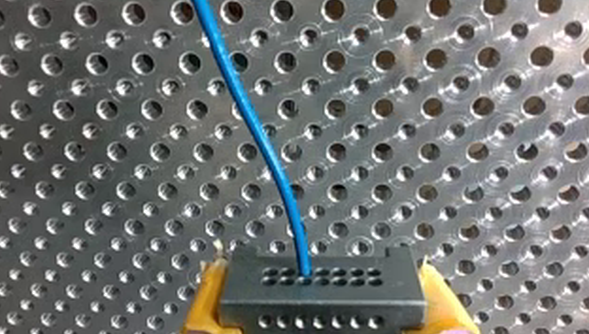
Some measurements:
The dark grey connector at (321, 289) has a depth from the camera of 4.3 inches.
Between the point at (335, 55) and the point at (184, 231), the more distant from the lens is the point at (184, 231).
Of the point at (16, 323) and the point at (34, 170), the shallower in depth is the point at (34, 170).
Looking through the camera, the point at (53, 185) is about 10.8 inches away.
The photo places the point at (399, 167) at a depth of 9.8 inches.
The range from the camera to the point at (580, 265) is 10.2 inches.
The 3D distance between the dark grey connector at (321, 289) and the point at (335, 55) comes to 5.7 inches.
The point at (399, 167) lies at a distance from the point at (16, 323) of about 9.1 inches.
